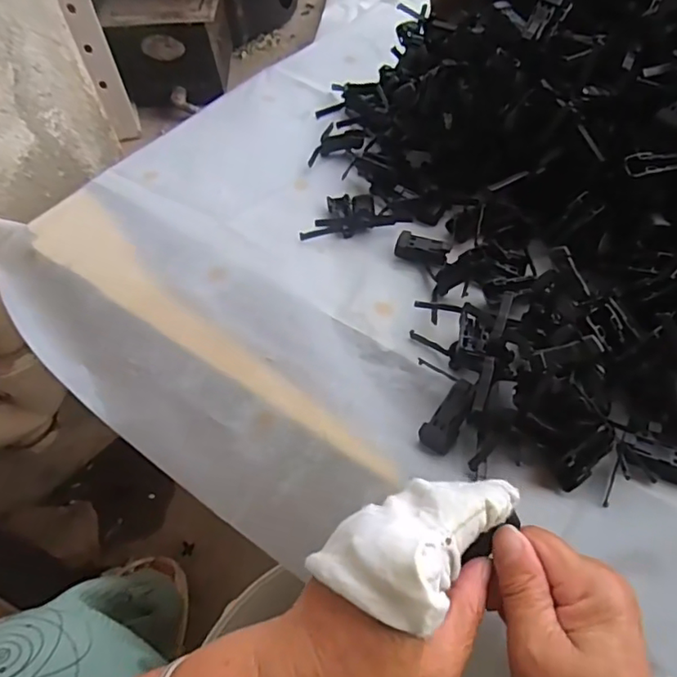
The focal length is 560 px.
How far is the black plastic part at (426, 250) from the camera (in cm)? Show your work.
Endpoints: (395, 242), (446, 257)
True size: about 4.5 cm
Apparent size = sqrt((446 - 395)^2 + (257 - 242)^2) = 53 px
Depth = focal length * true size / apparent size = 560 * 4.5 / 53 = 47.5 cm
